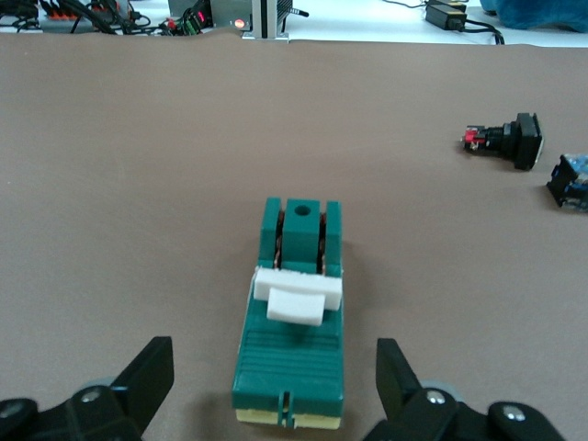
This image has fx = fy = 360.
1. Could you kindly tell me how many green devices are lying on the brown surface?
There is one green device on the brown surface.
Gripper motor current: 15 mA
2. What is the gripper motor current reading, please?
The gripper motor current reads 15 mA.
3. Distance from the end of the fingers to the switch at column 294, row 318, please. Answer in cm.
3.3 centimetres.
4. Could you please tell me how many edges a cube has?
Twelve edges.
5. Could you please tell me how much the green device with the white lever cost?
I'm sorry, but I can't tell its price from a photo.
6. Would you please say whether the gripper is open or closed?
It is open.
